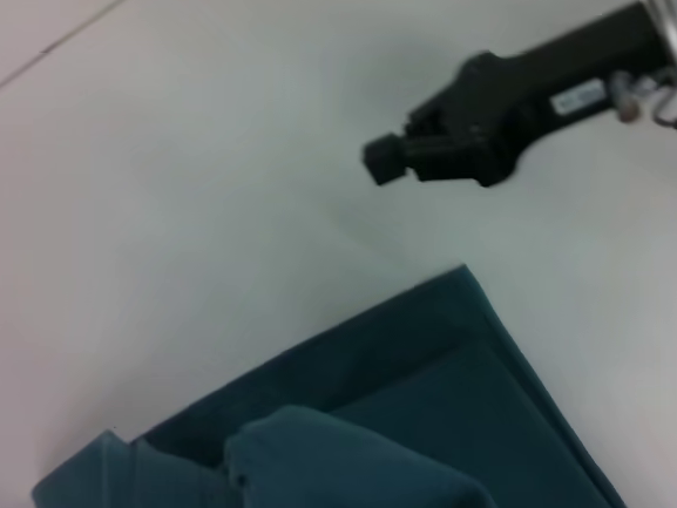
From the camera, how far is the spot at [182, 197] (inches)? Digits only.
17.2
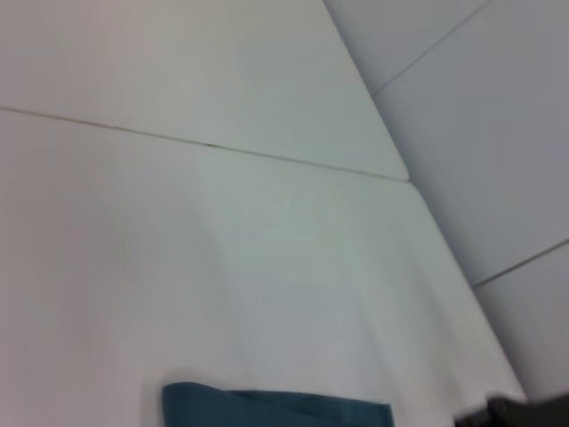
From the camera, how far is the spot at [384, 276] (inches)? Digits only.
26.9
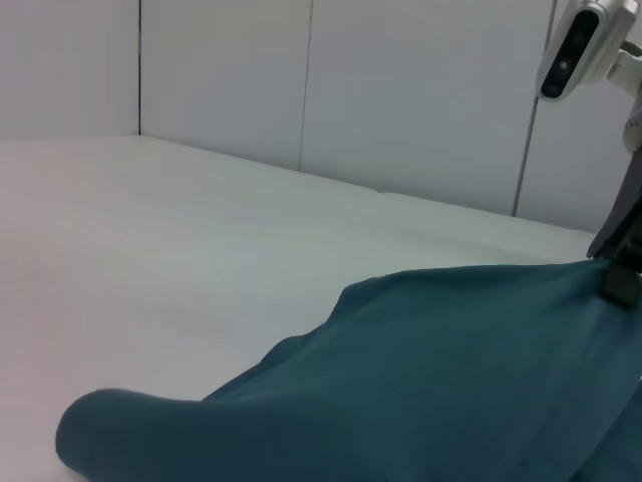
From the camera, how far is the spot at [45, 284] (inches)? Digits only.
19.1
